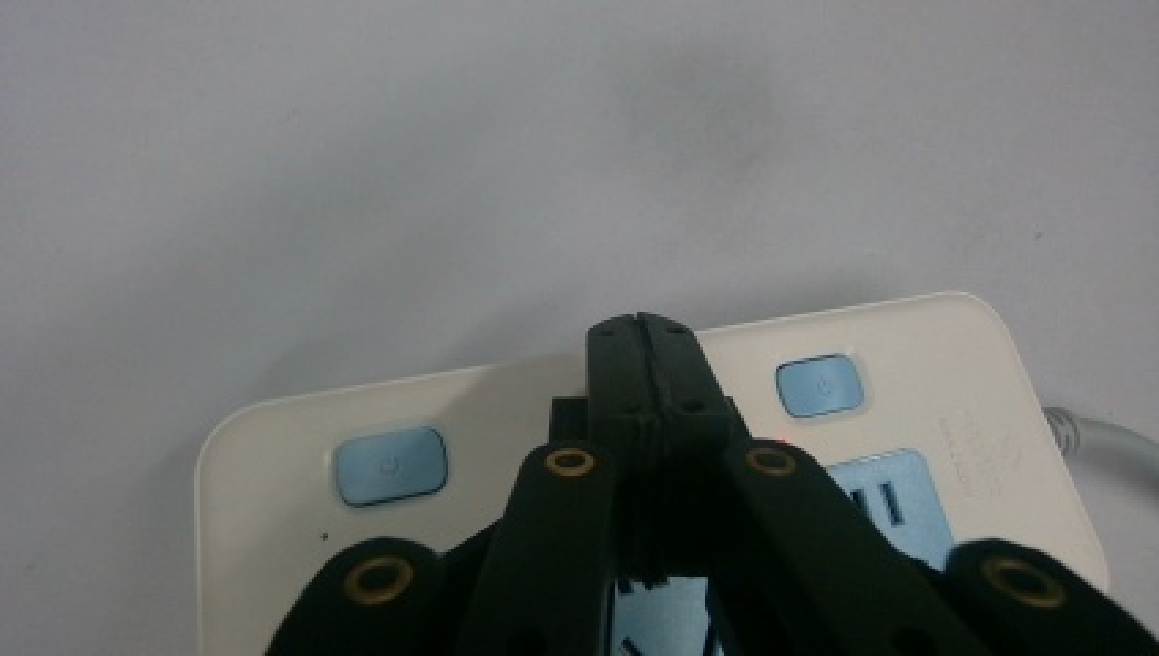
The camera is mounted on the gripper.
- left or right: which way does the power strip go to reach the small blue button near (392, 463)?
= left
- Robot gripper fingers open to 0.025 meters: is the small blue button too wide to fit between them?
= Nope
